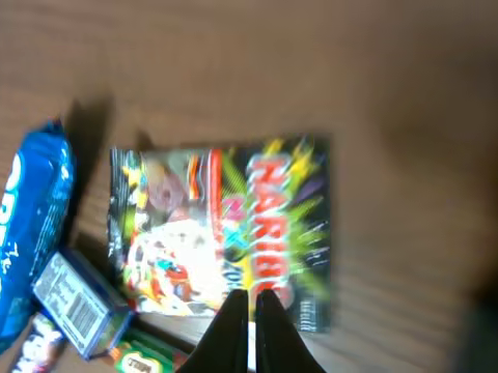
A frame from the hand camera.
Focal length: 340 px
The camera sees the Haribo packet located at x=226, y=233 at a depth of 8.3 inches.
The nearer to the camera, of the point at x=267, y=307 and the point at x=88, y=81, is the point at x=267, y=307.
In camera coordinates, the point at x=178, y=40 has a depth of 9.3 inches.
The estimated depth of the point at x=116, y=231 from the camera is 9.1 inches.
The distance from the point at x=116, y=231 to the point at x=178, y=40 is 5.5 inches.
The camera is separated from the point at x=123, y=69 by 9.8 inches.
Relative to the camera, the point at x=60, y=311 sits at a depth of 9.1 inches.
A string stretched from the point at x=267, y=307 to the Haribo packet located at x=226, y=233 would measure 5.2 inches.
